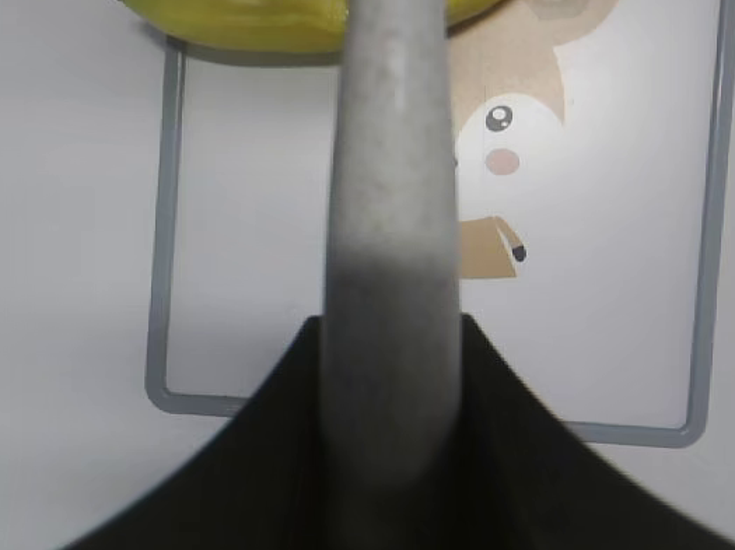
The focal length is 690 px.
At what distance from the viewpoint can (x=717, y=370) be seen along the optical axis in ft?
0.890

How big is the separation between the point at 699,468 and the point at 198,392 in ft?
0.664

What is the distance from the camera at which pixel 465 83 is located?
0.868 feet

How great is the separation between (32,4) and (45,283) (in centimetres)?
11.2

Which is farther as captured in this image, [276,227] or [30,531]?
[30,531]

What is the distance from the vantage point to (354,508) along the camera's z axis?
0.088 metres

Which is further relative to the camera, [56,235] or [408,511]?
[56,235]

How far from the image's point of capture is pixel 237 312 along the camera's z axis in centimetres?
28.0

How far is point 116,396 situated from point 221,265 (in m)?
0.070

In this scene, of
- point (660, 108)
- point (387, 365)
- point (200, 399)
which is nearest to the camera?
point (387, 365)

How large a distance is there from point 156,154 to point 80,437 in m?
0.120

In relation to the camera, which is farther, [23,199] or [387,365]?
[23,199]

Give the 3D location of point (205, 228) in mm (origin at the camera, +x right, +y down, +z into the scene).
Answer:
(-65, -19, 278)

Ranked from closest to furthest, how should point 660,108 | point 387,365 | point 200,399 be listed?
point 387,365
point 660,108
point 200,399

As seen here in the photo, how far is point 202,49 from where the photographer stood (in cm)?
27.1

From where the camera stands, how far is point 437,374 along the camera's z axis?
0.289 feet

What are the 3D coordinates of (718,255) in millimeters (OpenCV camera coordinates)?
(138, -8, 266)

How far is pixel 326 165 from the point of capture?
0.272 meters

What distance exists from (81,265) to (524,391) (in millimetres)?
239

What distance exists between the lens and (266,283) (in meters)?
0.278

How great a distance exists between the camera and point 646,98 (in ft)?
0.855

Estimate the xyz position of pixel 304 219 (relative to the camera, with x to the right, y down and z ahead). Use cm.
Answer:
(-2.5, -2.2, 27.5)

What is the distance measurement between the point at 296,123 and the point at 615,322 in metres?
0.149
